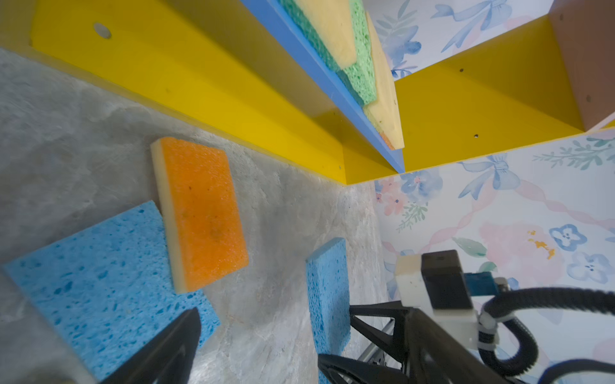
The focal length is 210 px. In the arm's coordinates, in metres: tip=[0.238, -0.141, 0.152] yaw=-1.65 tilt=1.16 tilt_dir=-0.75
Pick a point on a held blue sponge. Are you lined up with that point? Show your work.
Held blue sponge: at (327, 292)
Going straight down, the gripper lands at: (161, 303)
Gap right in the image: about 0.111 m
Gap up in the image: about 0.004 m
Image right, in the arm's axes = (cos(yaw), sin(yaw)) = (cos(-1.65), sin(-1.65)) = (-0.079, -0.997)
Image up, in the arm's axes = (-sin(yaw), cos(yaw)) = (0.997, -0.079)
Move = gap right * image right + gap up * image up = 0.111 * (-0.079, -0.997) + 0.004 * (0.997, -0.079) = (-0.005, -0.111) m
Goal = tip + move = (0.238, -0.141) + (-0.005, -0.111) = (0.233, -0.252) m
Length of the move = sqrt((-0.005)^2 + (-0.111)^2) = 0.111 m
Lined up (within 0.02 m)? 0.111 >= 0.02, so no
